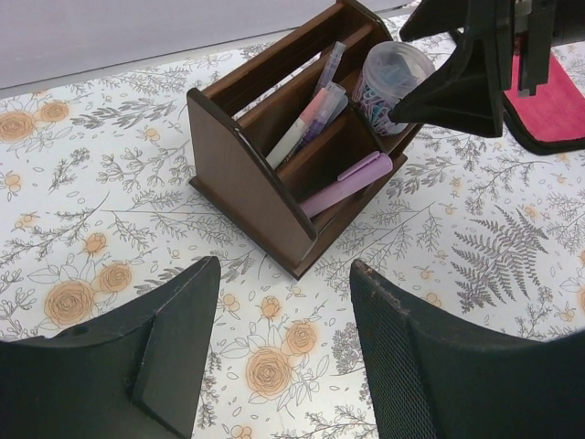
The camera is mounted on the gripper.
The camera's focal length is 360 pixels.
Distance of the spot at <439, 176> from the lens? I need it in cm.
Answer:
43 cm.
The spot at <196, 255> — depth? I need it in cm.
Answer:
34 cm.
Is the spot at <574, 319> further back in the scene than the spot at <114, 262>? Yes or no?
Answer:
Yes.
The spot at <196, 255> and the spot at <114, 262>: distance? I need it in cm.
Answer:
7 cm.
At what distance from the camera does the spot at <428, 268> appear? I need it in cm.
Answer:
37 cm.
